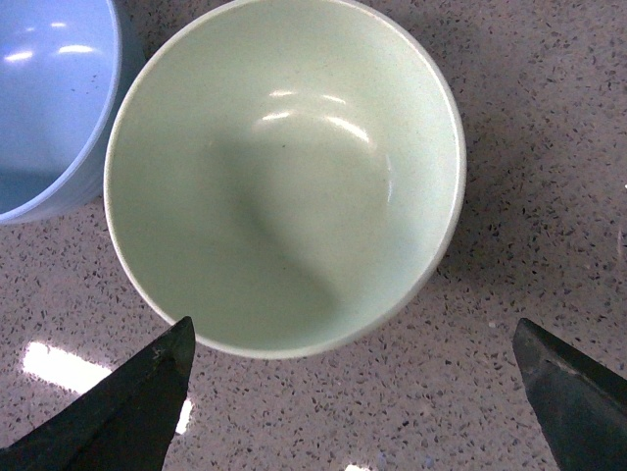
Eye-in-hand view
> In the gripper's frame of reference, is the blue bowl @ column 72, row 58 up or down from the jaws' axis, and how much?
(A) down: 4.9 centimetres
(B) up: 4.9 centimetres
B
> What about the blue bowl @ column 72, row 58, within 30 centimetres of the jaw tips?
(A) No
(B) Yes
B
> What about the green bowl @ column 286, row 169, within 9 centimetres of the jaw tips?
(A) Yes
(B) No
B
